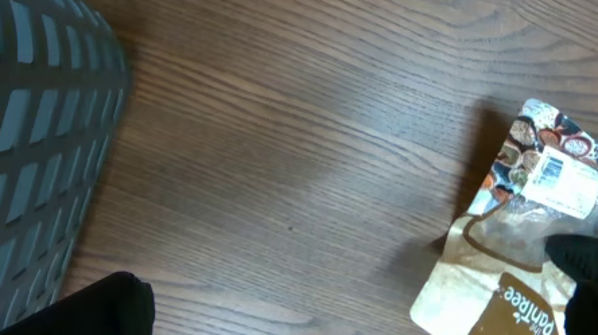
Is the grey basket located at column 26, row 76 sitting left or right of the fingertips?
To line up with the grey basket located at column 26, row 76, the gripper must shift left.
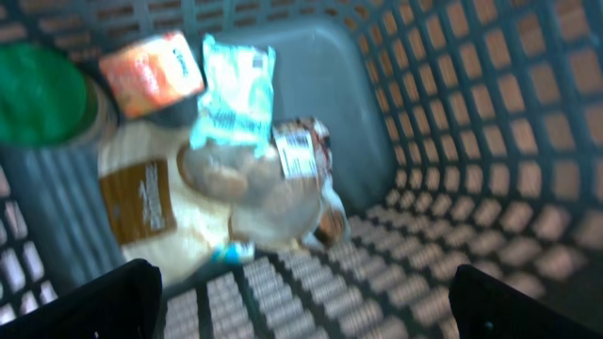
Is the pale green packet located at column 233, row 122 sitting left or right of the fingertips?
To line up with the pale green packet located at column 233, row 122, the gripper must shift left.
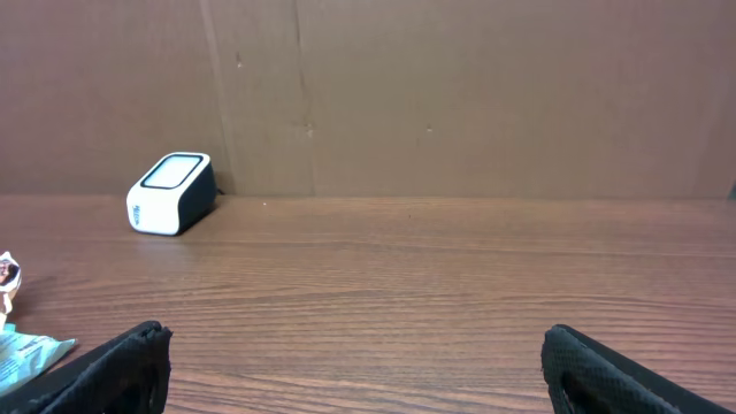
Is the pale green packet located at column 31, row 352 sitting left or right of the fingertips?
To line up with the pale green packet located at column 31, row 352, the gripper must shift left.
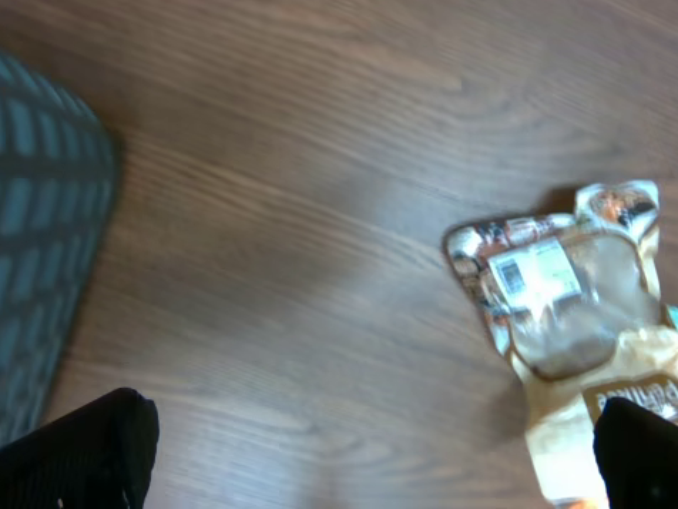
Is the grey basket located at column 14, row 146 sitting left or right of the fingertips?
To line up with the grey basket located at column 14, row 146, the gripper must shift left.
